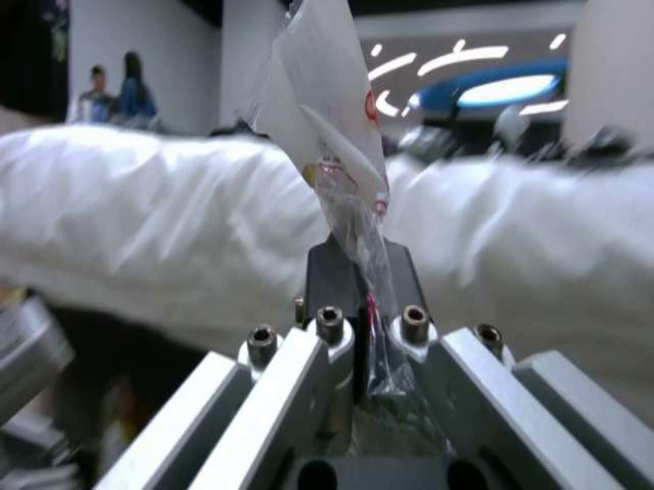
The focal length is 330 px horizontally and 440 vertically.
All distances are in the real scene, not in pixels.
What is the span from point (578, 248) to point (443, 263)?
103 mm

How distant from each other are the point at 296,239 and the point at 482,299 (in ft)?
0.658

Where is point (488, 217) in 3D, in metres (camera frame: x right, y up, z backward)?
(0.133, 0.019, -0.271)

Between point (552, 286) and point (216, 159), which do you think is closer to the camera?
point (552, 286)

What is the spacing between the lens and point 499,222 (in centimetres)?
26.9

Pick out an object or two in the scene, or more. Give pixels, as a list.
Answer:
- thin clear-and-white wrapper [334,115]

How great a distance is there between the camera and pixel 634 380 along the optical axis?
27.6 cm

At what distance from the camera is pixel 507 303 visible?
0.289 metres

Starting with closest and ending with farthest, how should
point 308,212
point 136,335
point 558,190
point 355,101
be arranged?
point 355,101 → point 558,190 → point 308,212 → point 136,335

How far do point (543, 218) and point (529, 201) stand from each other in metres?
0.015

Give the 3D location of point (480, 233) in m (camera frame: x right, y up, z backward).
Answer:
(0.127, 0.009, -0.273)

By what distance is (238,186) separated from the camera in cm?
40.9

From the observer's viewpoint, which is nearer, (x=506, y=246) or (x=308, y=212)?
(x=506, y=246)

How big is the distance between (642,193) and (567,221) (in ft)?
0.167

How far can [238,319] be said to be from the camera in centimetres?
45.4

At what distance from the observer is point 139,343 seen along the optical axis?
590 millimetres

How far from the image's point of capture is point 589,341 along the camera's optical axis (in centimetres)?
28.3

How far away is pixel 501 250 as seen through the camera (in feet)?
0.893
